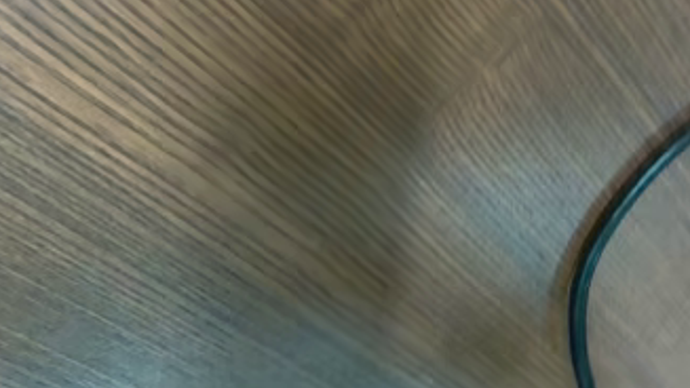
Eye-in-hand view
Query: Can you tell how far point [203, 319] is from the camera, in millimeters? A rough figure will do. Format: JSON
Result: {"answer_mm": 183}
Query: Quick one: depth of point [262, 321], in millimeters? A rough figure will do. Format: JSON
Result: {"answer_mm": 191}
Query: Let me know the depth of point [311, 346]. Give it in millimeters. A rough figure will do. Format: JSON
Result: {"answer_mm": 202}
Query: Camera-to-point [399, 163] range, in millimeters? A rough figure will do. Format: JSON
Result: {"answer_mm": 183}
